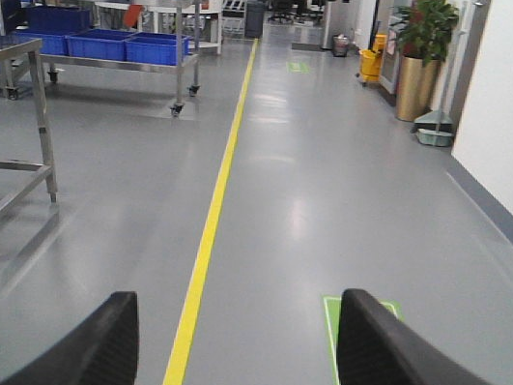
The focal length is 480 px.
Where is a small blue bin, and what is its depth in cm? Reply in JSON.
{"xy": [95, 43], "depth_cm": 390.4}
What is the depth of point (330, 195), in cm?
277.9
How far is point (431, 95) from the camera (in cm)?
429.9
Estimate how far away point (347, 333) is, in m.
0.111
